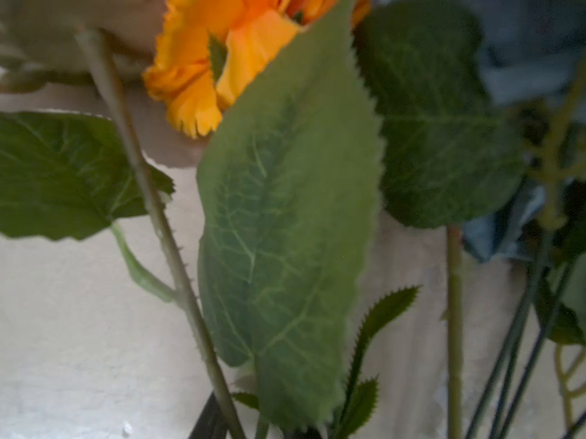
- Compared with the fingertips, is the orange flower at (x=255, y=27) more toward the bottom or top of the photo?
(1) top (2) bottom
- 1
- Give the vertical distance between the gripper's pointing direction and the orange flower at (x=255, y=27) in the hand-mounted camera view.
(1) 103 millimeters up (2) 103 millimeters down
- 1
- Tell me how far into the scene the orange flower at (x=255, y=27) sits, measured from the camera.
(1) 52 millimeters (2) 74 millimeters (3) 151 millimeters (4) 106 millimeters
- 2
